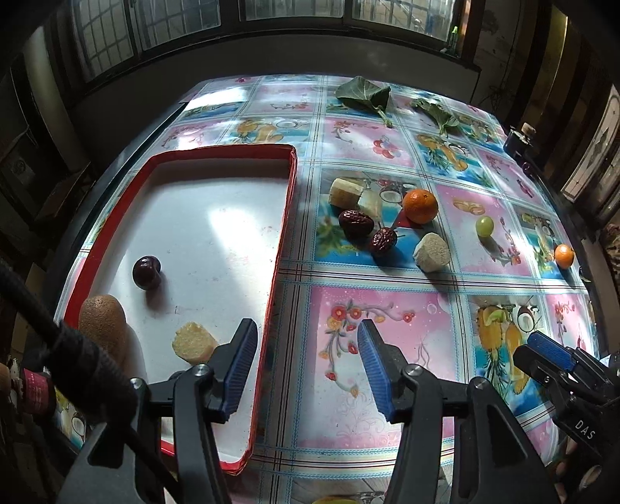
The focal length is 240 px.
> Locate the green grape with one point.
(484, 226)
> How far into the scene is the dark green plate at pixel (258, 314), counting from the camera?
I'd need a view that shows the dark green plate, and this one doesn't.
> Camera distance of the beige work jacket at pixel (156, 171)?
I can't see the beige work jacket here.
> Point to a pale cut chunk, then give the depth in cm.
(193, 343), 13.6 cm
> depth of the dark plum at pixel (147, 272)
16.7 cm
